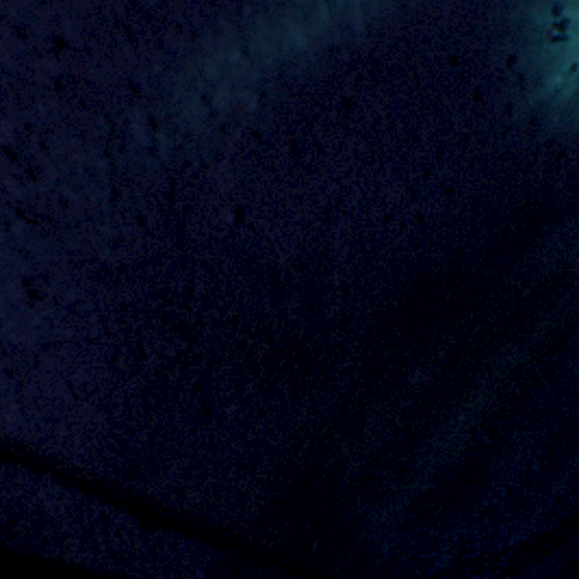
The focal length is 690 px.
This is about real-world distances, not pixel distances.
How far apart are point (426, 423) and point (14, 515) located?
428 millimetres

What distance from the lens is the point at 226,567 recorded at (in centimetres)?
65

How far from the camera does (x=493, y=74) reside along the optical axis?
606 millimetres

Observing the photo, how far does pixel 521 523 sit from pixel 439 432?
0.42m

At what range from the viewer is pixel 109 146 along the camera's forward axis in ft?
1.71

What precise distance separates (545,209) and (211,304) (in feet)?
1.13

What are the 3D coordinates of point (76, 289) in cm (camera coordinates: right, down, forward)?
(-17, 0, 54)

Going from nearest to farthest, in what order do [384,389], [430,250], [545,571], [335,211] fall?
1. [335,211]
2. [430,250]
3. [384,389]
4. [545,571]

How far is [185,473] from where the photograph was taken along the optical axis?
602mm

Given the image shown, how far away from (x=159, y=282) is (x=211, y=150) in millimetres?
112

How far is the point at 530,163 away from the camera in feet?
2.16

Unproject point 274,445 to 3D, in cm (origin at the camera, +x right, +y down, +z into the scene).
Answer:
(-2, 15, 64)

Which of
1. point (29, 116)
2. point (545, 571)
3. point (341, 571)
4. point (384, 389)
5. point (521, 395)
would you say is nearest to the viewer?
point (29, 116)

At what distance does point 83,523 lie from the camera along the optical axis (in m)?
0.57

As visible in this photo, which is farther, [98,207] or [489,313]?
[489,313]

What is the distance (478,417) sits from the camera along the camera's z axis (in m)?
0.80

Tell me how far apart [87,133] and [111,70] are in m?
0.05

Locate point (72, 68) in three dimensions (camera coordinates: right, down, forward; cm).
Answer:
(-16, -15, 50)

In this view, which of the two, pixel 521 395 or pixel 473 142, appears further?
pixel 521 395

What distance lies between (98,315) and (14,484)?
156 mm

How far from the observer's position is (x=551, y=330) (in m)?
0.79

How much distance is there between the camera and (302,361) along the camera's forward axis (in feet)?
2.04

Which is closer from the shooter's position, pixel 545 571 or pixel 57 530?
pixel 57 530
